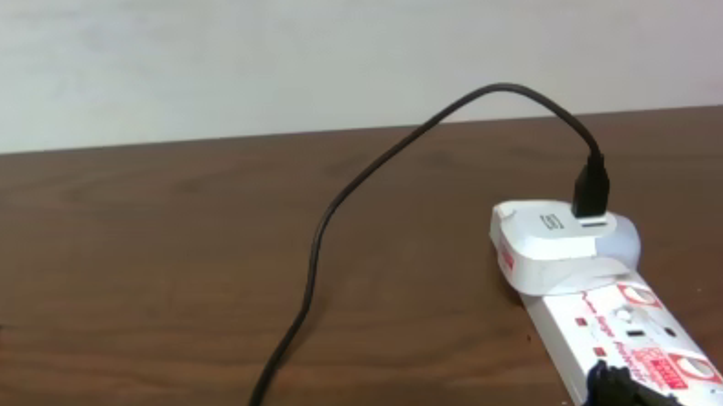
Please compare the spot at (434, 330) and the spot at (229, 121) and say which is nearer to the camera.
the spot at (434, 330)
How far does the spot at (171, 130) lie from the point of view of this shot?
602 mm
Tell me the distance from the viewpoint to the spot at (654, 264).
412 mm
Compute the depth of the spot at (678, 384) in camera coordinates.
287 mm
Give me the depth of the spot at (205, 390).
313 mm
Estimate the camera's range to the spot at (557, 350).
327 mm
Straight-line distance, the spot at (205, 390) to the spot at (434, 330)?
137 mm
